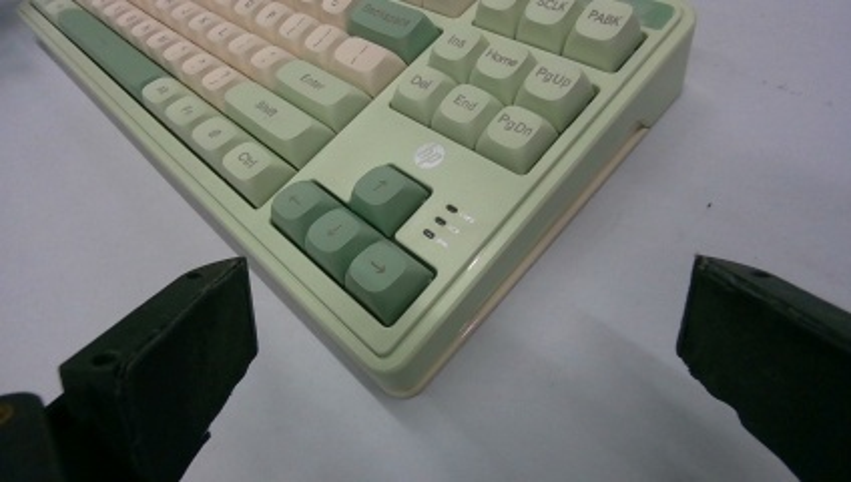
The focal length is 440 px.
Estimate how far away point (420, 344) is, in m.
0.110
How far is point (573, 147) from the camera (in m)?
0.127
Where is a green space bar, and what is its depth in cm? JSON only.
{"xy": [131, 69], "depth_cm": 19.8}
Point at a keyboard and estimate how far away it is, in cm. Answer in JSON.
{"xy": [392, 135], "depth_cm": 14.4}
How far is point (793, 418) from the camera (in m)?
0.065
